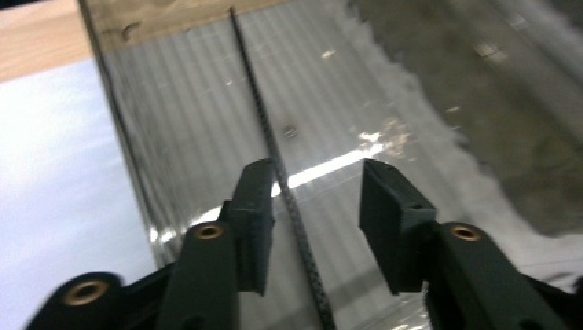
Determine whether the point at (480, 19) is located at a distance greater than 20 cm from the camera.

No.

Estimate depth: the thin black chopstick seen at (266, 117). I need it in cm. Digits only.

19.5

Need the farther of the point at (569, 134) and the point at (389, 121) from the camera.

point at (389, 121)

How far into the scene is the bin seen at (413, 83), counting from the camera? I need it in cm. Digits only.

21.3

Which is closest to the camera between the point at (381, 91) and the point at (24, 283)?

point at (24, 283)

